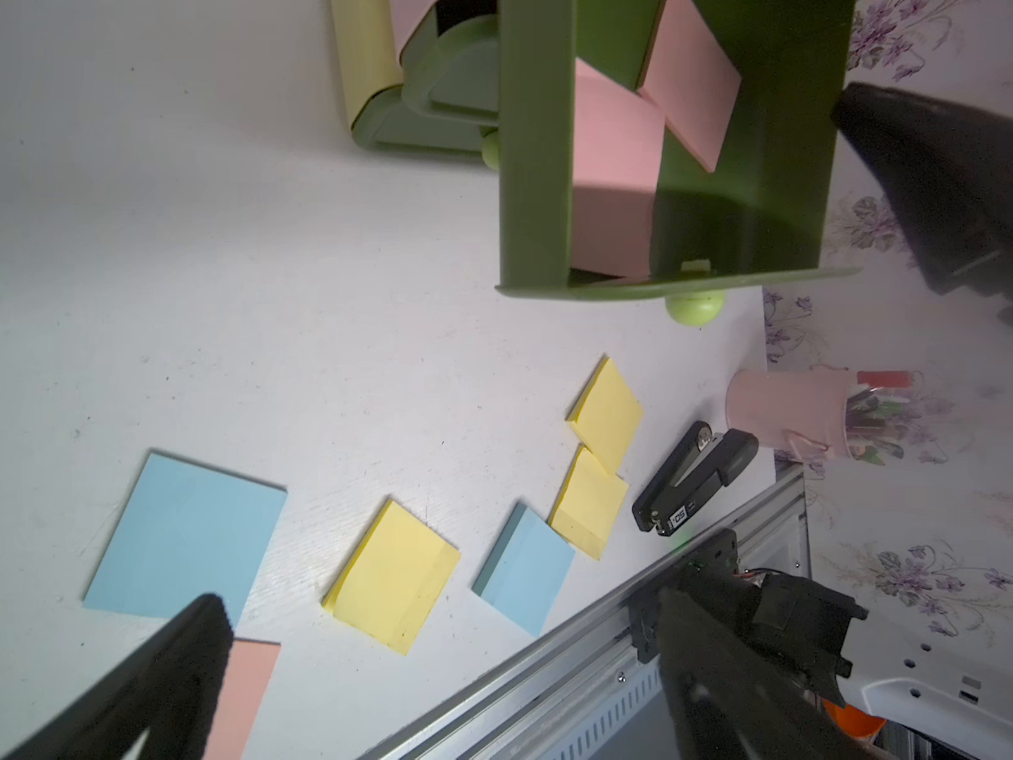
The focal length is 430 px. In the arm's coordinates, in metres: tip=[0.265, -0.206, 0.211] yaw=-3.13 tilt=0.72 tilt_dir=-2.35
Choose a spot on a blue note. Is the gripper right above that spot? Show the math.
Blue note: pixel (195, 529)
Spot straight below the gripper: (283, 464)
Offset right in the image: about -0.046 m
Offset up in the image: about -0.029 m
Image right, in the arm's axes = (cos(yaw), sin(yaw)) = (cos(-3.13), sin(-3.13)) = (-1.000, -0.012)
Image up, in the arm's axes = (-sin(yaw), cos(yaw)) = (0.012, -1.000)
Move = offset right * image right + offset up * image up = -0.046 * (-1.000, -0.012) + (-0.029) * (0.012, -1.000) = (0.046, 0.030) m
Goal = tip + move = (0.265, -0.206) + (0.046, 0.030) = (0.311, -0.176) m
Distance to move = sqrt(0.046^2 + 0.030^2) = 0.055 m
Lined up (within 0.02 m)? 0.055 >= 0.02, so no
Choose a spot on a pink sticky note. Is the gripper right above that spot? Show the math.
Pink sticky note: pixel (694, 80)
Spot straight below the gripper: (283, 464)
Offset right in the image: about 0.165 m
Offset up in the image: about 0.189 m
Image right, in the arm's axes = (cos(yaw), sin(yaw)) = (cos(-3.13), sin(-3.13)) = (-1.000, -0.012)
Image up, in the arm's axes = (-sin(yaw), cos(yaw)) = (0.012, -1.000)
Move = offset right * image right + offset up * image up = 0.165 * (-1.000, -0.012) + 0.189 * (0.012, -1.000) = (-0.163, -0.191) m
Goal = tip + move = (0.265, -0.206) + (-0.163, -0.191) = (0.102, -0.397) m
Distance to move = sqrt((-0.163)^2 + (-0.191)^2) = 0.251 m
Lined up (within 0.02 m)? 0.251 >= 0.02, so no
